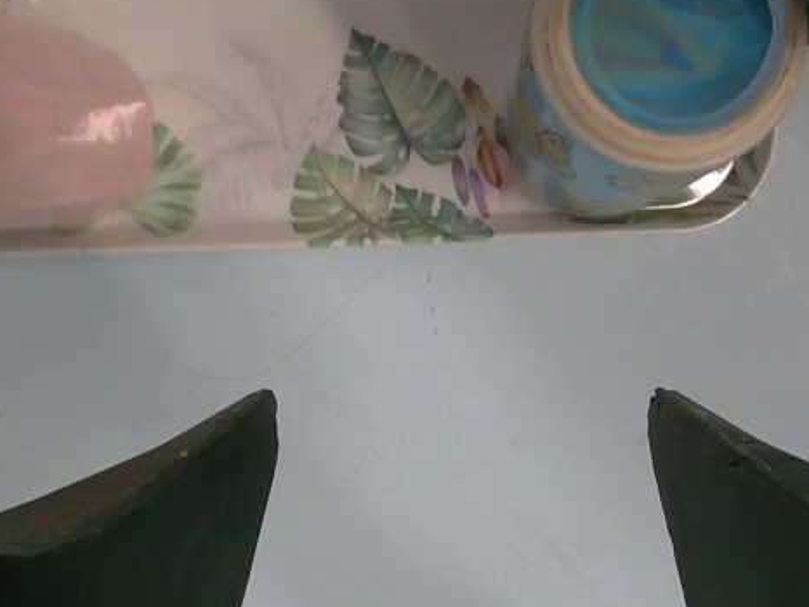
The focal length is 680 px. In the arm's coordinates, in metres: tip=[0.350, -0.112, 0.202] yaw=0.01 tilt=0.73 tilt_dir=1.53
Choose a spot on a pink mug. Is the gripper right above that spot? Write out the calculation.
Pink mug: at (14, 129)
Spot straight below the gripper: (450, 301)
Error right in the image ≈ -0.140 m
Error up in the image ≈ 0.070 m
Image right, in the arm's axes = (cos(yaw), sin(yaw)) = (cos(0.01), sin(0.01)) = (1.000, 0.010)
Image up, in the arm's axes = (-sin(yaw), cos(yaw)) = (-0.010, 1.000)
Move = error right × image right + error up × image up = -0.140 × (1.000, 0.010) + 0.070 × (-0.010, 1.000) = (-0.141, 0.069) m
Target = tip + move = (0.350, -0.112) + (-0.141, 0.069) = (0.209, -0.043) m
Distance to move = √((-0.141)² + 0.069²) = 0.157 m
Lined up (within 0.02 m)? 0.157 ≥ 0.02, so no
